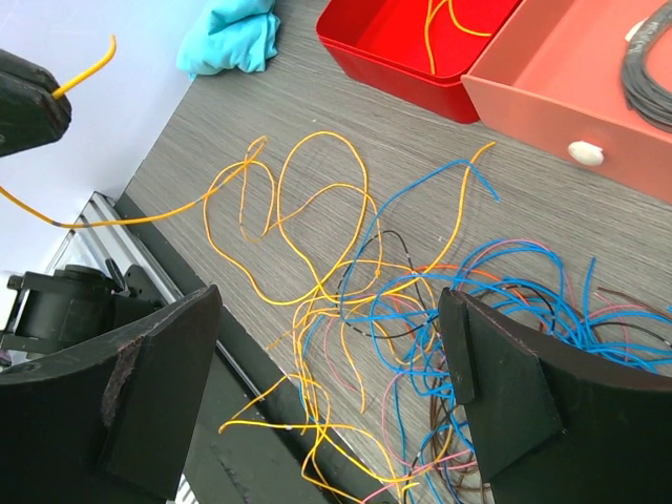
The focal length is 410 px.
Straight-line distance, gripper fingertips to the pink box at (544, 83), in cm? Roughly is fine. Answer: Close to 28 cm.
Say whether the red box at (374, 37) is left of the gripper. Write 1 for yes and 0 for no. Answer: 0
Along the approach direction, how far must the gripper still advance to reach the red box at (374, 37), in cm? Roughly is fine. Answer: Roughly 36 cm ahead of the tips.
